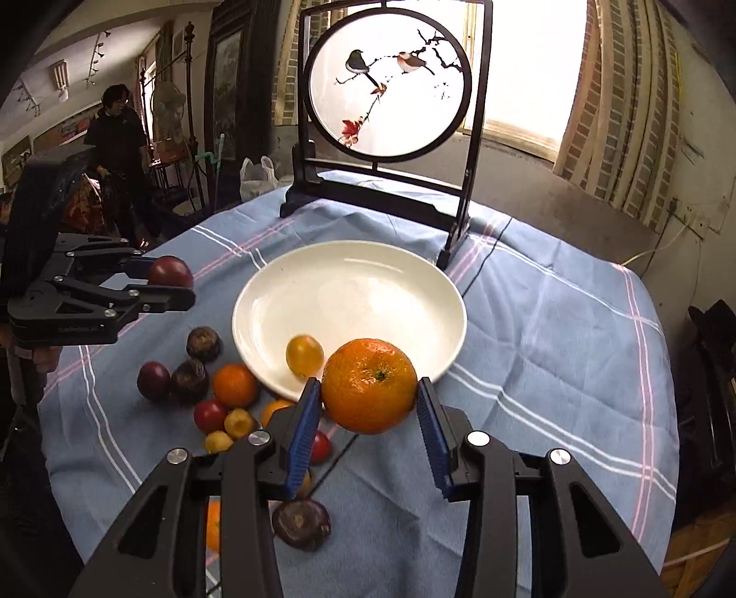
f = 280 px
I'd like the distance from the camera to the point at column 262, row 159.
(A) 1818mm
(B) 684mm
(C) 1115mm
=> C
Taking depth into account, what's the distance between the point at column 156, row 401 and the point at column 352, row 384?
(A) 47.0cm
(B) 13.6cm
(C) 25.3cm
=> C
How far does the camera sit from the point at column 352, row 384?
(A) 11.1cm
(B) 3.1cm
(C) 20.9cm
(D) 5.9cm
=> A
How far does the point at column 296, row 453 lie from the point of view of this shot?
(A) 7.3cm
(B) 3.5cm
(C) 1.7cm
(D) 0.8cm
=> A
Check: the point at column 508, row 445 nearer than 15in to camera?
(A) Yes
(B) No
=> A
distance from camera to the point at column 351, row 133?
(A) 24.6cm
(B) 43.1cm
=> B
